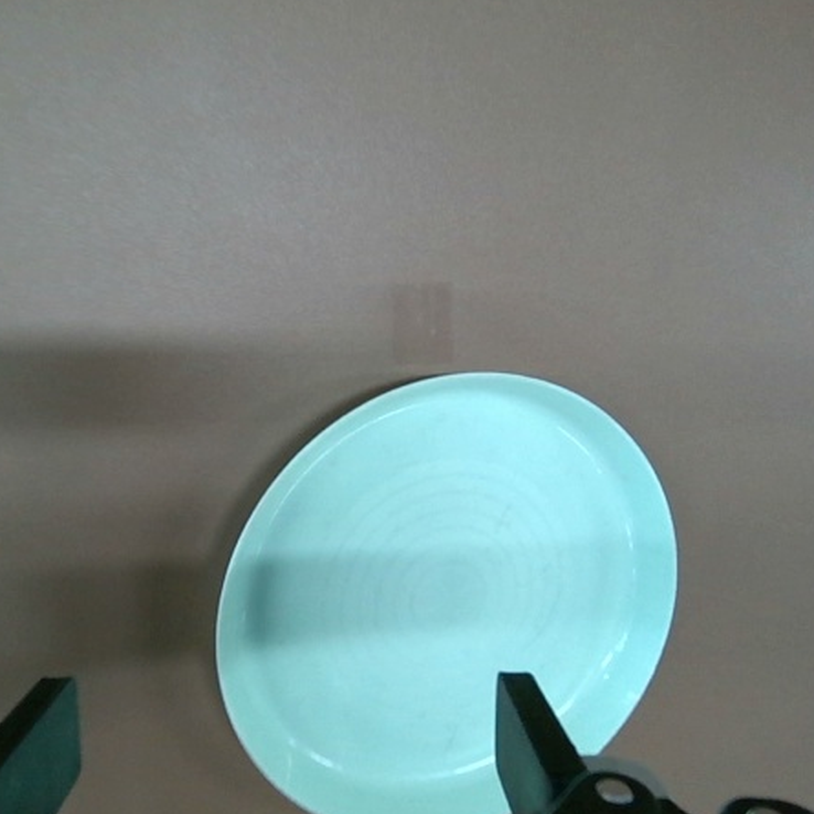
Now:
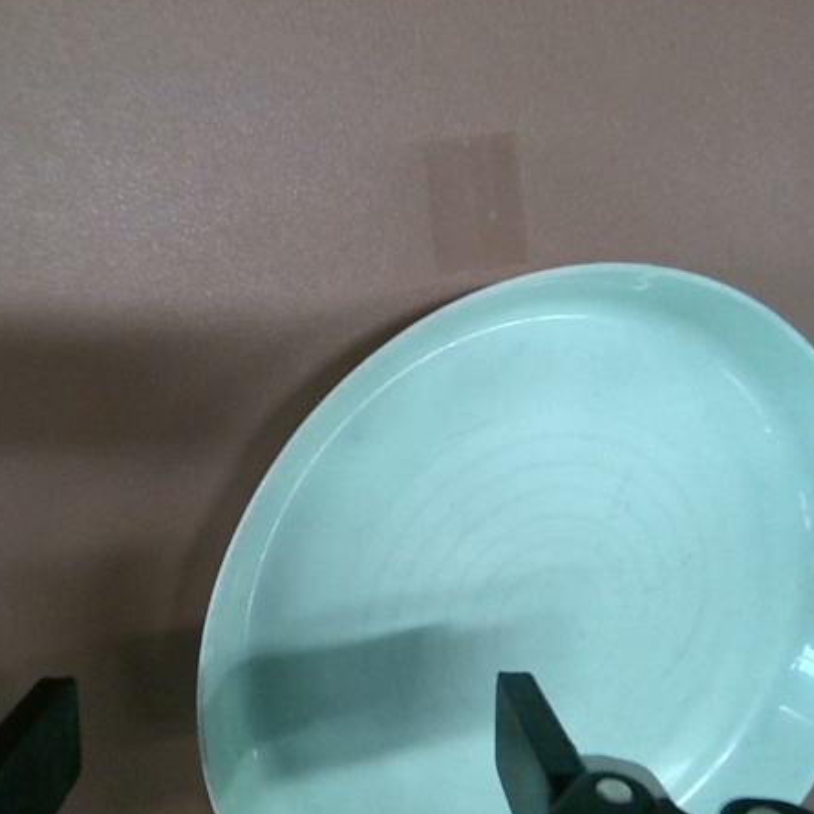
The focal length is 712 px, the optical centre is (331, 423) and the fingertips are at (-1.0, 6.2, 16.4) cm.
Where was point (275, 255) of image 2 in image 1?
[289, 344]
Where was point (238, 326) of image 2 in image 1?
[263, 385]
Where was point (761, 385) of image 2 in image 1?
[602, 456]
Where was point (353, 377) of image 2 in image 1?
[335, 426]
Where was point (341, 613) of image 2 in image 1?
[311, 574]
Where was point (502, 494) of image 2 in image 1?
[423, 508]
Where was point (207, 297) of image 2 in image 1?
[244, 365]
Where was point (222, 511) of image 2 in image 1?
[243, 501]
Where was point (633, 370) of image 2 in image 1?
[519, 438]
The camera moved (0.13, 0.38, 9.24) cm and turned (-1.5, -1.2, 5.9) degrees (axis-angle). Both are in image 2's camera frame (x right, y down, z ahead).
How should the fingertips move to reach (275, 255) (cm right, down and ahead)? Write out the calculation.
In image 1: (289, 344)
Lens distortion: small
With the camera's turn undone = (289, 344) rotated by (1.5, 1.2, -5.9) degrees = (295, 329)
Shift in y = 329 - 255 = 74 px
Pixels from centre = 329 - 423 = -94 px
Depth = (focal length · move down - pixels from centre · move ahead) / shift = (712 · 0.38 - (-94) · 9.24) / 74 = (270.56 - (-868.56)) / 74 = 1139.12 / 74 = 15.4 cm
Right of the camera = (x - centre x) · depth / focal length = (275 - 331) · 15.4 / 712 = -1.2 cm
Down from the camera = (y - centre y) · depth / focal length = (255 - 423) · 15.4 / 712 = -3.6 cm
Offset = (right, down, depth) - fingertips = (-1.2, -3.6, 15.4) - (-1.0, 6.2, 16.4) = (-0.2, -9.8, -1.0) cm
If I closed now, would that point be between the fingertips? no
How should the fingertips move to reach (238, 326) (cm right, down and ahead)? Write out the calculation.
In image 1: (263, 385)
Lens distortion: small
With the camera's turn undone = (263, 385) rotated by (1.5, 1.2, -5.9) degrees = (273, 373)
Shift in y = 373 - 326 = 47 px
Pixels from centre = 373 - 423 = -50 px
Depth = (focal length · move down - pixels from centre · move ahead) / shift = (712 · 0.38 - (-50) · 9.24) / 47 = (270.56 - (-462)) / 47 = 732.56 / 47 = 15.6 cm
Right of the camera = (x - centre x) · depth / focal length = (238 - 331) · 15.6 / 712 = -2.0 cm
Down from the camera = (y - centre y) · depth / focal length = (326 - 423) · 15.6 / 712 = -2.1 cm
Offset = (right, down, depth) - fingertips = (-2.0, -2.1, 15.6) - (-1.0, 6.2, 16.4) = (-1.0, -8.3, -0.8) cm
If I closed now, would that point be between the fingertips? no
